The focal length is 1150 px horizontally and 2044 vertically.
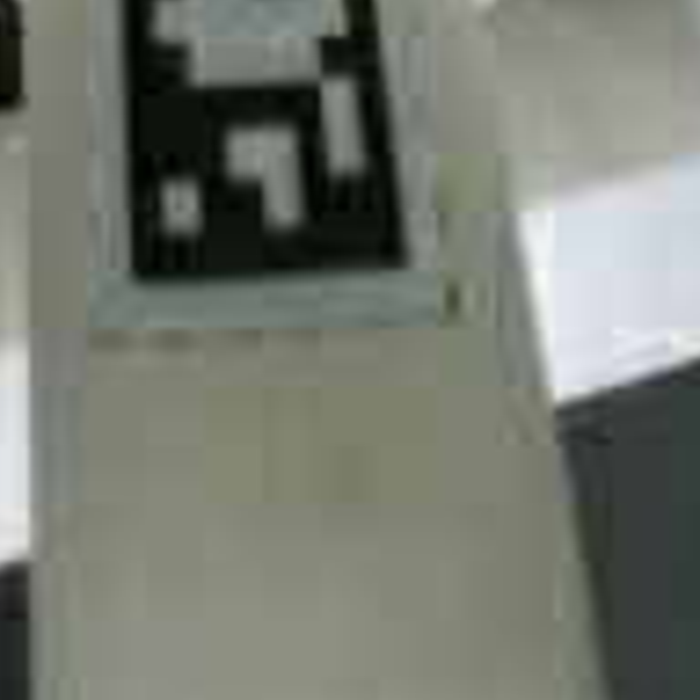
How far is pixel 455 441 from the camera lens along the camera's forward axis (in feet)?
0.259

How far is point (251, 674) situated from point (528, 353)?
0.95 inches

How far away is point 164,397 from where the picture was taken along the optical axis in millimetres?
76

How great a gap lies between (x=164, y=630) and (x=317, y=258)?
0.020m

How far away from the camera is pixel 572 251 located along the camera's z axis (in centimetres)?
15.3

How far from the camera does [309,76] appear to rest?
0.087 metres

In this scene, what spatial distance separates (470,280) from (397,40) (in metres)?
0.013

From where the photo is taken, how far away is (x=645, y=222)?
0.155m

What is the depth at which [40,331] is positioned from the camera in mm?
76

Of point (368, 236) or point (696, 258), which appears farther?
point (696, 258)

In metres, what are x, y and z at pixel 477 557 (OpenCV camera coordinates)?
(0.008, 0.008, 0.076)

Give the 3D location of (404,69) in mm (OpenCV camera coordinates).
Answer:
(4, -12, 89)

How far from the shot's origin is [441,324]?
0.082 m

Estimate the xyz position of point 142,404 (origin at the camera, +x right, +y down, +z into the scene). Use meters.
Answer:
(-0.014, 0.002, 0.076)

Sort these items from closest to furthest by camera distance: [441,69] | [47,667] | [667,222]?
1. [47,667]
2. [441,69]
3. [667,222]

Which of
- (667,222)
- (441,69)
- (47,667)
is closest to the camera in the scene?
(47,667)

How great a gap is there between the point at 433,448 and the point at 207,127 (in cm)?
2.1

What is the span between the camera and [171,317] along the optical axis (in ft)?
0.257

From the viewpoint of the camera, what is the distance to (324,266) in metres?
0.082

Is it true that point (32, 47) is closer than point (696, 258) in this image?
Yes

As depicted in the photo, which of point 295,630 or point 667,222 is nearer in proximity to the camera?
point 295,630
